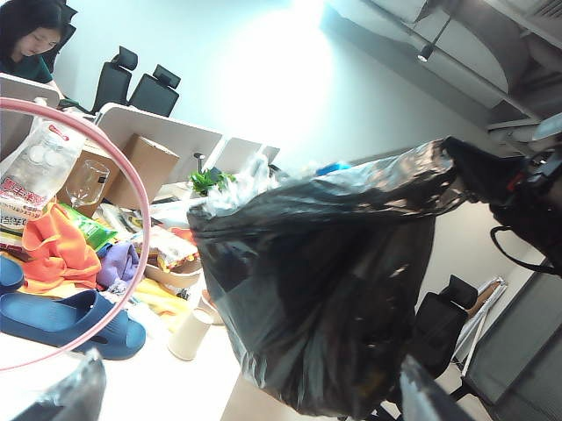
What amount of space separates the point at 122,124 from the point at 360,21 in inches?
159.04

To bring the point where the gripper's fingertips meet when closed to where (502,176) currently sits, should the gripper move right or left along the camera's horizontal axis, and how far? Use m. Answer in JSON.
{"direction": "right", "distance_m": 0.240}

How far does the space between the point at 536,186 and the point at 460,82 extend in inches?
189.65

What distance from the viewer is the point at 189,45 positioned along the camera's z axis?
483.1 centimetres

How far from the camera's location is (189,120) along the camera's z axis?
16.279 ft

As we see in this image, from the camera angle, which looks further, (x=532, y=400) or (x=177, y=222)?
(x=532, y=400)

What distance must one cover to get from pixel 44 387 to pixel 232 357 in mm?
453

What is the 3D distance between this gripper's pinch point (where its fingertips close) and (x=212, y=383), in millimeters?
863

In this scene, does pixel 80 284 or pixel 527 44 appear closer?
pixel 80 284

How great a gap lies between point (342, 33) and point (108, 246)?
4574 millimetres

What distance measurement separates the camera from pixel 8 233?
2.648 ft

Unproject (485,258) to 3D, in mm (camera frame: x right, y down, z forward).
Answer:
(2500, 594, 5095)

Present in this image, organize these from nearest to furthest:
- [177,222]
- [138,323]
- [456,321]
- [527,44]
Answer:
[138,323]
[177,222]
[456,321]
[527,44]

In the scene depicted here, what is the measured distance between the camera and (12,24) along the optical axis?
160.1cm

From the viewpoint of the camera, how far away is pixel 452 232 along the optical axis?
5.056 metres

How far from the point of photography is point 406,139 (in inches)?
196.11

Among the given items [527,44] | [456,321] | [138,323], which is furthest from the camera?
[527,44]

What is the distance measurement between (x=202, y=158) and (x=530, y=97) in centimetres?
359.4

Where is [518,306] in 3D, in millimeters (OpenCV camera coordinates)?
(2706, 1118, 4717)

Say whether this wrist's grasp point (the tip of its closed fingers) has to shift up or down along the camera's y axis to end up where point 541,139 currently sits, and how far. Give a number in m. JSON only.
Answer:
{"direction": "up", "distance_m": 0.118}

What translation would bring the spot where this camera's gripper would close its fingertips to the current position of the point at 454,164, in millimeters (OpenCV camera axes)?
(194, -91, 350)

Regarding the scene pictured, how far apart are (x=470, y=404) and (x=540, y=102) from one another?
3.071m

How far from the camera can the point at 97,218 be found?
1.175 m

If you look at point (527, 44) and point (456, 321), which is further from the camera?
point (527, 44)

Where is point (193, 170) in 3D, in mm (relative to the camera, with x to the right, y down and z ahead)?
(-509, -221, 2139)

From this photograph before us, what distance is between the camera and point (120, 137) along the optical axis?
1254mm

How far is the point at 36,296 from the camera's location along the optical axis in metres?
0.761
